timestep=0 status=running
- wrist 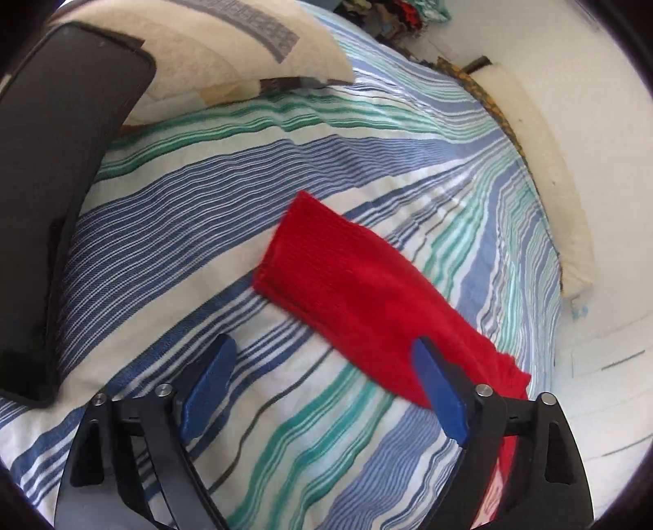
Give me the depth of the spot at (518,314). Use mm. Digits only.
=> 405
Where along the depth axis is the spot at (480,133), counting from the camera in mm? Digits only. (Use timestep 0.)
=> 916
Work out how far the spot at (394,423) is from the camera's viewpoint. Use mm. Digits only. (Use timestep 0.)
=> 133
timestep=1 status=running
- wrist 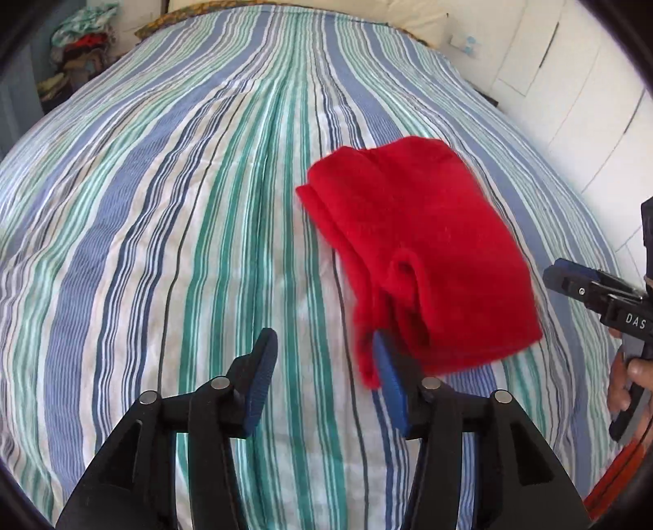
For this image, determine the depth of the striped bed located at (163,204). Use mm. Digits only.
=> 189
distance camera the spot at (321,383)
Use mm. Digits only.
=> 146
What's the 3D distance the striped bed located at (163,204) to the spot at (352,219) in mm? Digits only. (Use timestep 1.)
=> 167
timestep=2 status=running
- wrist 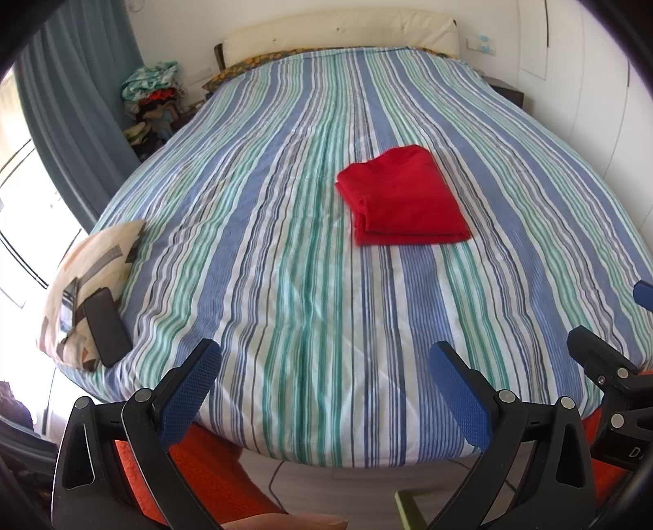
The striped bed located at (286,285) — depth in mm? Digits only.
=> 365
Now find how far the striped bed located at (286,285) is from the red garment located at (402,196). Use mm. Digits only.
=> 246
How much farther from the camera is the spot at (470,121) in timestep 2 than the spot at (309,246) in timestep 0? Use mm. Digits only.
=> 500
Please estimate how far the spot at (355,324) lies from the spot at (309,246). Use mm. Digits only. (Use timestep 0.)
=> 48
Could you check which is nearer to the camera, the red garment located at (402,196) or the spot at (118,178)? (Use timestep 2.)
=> red garment located at (402,196)
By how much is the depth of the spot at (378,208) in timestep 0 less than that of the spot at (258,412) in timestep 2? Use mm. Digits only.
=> 79
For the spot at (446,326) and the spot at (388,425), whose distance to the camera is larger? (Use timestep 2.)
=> spot at (446,326)
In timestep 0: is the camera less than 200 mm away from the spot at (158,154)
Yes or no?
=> Yes
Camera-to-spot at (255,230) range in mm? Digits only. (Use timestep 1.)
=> 196
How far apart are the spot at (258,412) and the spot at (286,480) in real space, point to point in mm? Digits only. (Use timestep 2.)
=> 588
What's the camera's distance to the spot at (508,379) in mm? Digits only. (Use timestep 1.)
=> 158
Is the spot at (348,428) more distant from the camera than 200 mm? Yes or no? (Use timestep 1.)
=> No
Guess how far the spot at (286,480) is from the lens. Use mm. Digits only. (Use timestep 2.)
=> 579
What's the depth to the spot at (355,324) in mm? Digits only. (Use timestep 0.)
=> 131
